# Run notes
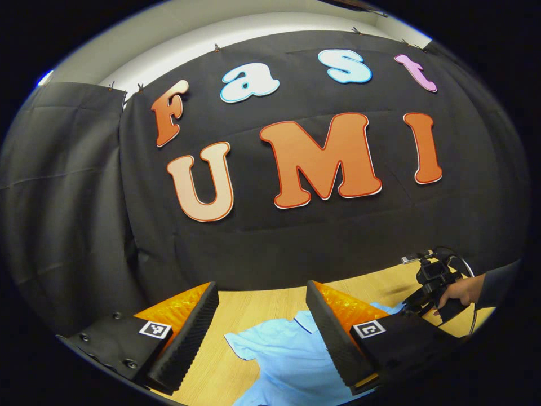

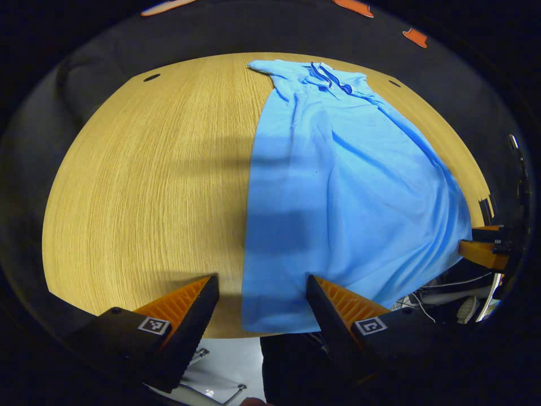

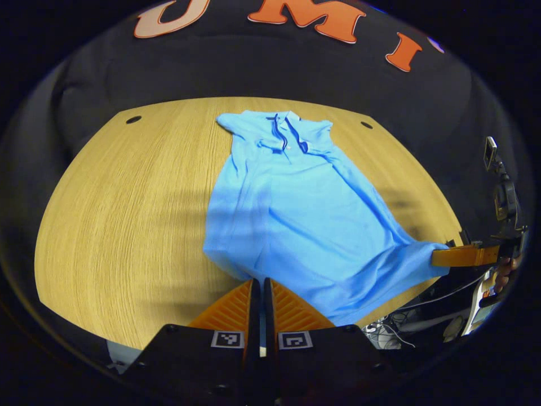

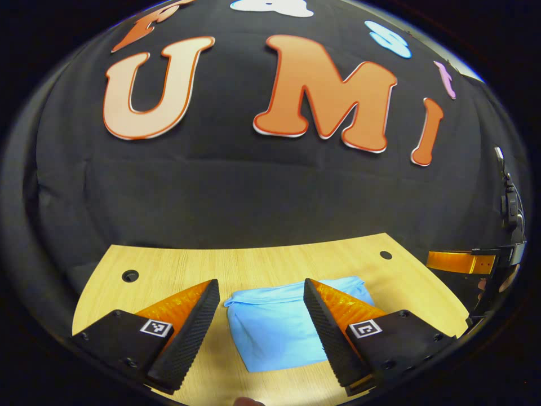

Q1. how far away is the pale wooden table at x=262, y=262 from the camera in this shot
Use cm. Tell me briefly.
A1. That's 50.6 centimetres.

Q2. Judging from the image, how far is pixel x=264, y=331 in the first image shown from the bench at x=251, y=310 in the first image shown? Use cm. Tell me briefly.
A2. It comes to 14.4 centimetres.

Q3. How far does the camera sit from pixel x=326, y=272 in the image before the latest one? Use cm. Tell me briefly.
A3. Maybe 21.2 centimetres.

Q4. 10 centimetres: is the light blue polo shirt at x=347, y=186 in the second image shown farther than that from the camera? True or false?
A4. true

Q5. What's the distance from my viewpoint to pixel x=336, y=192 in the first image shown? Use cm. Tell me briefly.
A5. Depth: 58.1 centimetres.

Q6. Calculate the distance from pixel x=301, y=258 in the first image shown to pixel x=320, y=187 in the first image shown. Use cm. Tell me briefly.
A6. Straight line: 31.2 centimetres.

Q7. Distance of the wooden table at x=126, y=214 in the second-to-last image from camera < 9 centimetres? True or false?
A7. false

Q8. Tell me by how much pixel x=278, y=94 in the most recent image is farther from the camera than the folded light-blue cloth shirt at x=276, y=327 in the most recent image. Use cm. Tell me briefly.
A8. 5.1 centimetres farther.

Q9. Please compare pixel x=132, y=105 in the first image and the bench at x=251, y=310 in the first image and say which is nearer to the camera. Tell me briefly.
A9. Should be the bench at x=251, y=310 in the first image.

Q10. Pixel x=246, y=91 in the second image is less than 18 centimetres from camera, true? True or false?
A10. false

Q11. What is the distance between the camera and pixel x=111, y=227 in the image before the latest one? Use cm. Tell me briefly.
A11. The depth is 19.8 centimetres.

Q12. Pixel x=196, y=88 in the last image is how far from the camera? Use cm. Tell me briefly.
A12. 30.7 centimetres, roughly.

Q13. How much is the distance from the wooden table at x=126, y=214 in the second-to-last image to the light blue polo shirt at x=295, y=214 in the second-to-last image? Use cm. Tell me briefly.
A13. Roughly 26.8 centimetres.

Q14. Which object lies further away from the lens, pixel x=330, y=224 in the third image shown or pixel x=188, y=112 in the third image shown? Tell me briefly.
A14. It would be pixel x=188, y=112 in the third image shown.

